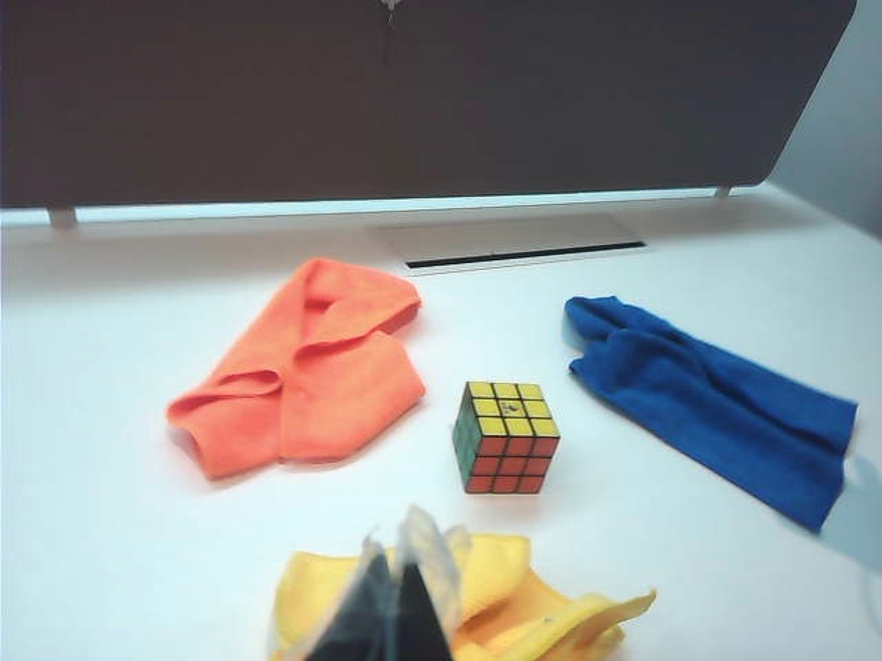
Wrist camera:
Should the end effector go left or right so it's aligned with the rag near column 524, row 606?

I'm going with right.

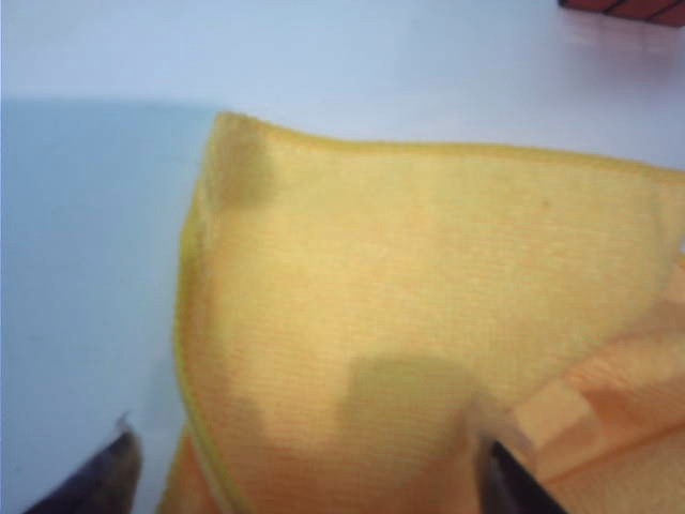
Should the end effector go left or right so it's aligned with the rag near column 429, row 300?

I'm going with right.

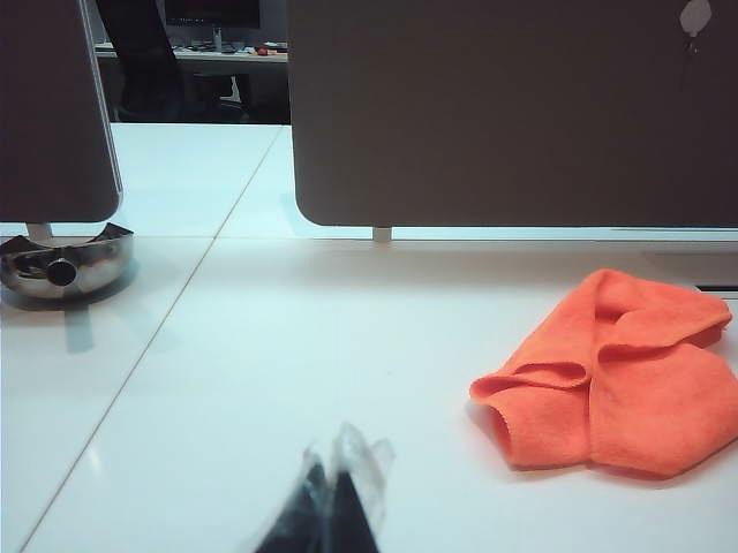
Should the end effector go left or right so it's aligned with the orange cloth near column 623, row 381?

I'm going with right.

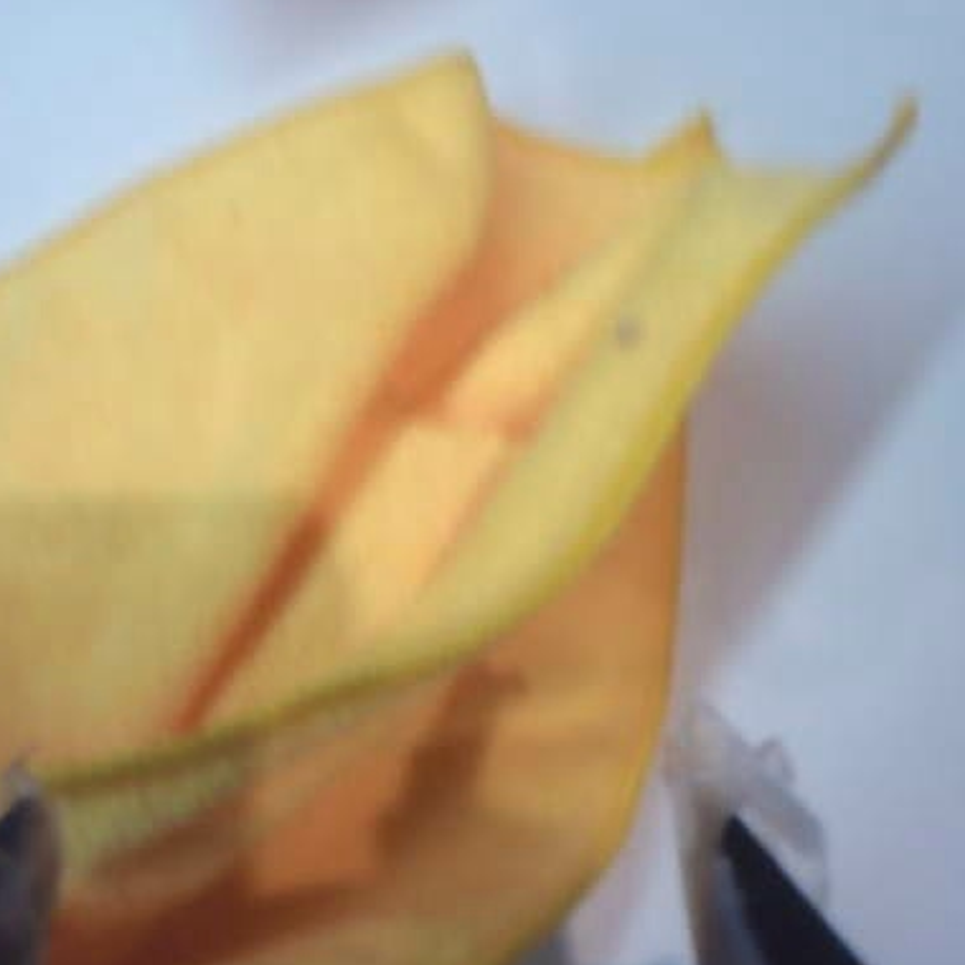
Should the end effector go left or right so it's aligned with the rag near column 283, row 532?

I'm going with left.

